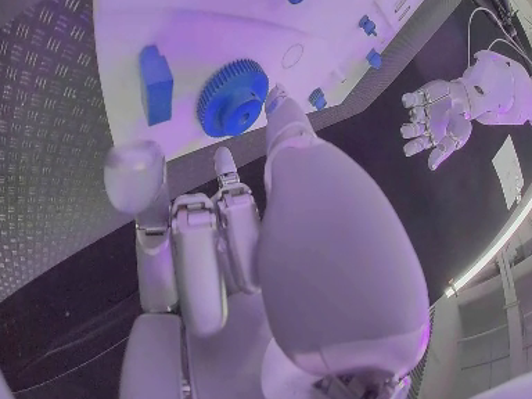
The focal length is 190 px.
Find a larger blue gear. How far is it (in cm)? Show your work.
Location: (233, 97)
Edges: (204, 128), (263, 70)
Span in pixels = √((263 - 204)² + (128 - 70)²) = 83 px
True span ≈ 5.6 cm
Depth = focal length · true span / span in pixels = 190 · 5.6 / 83 = 12.8 cm
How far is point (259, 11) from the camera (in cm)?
9.2
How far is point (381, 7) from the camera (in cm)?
16.2
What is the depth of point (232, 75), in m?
0.12
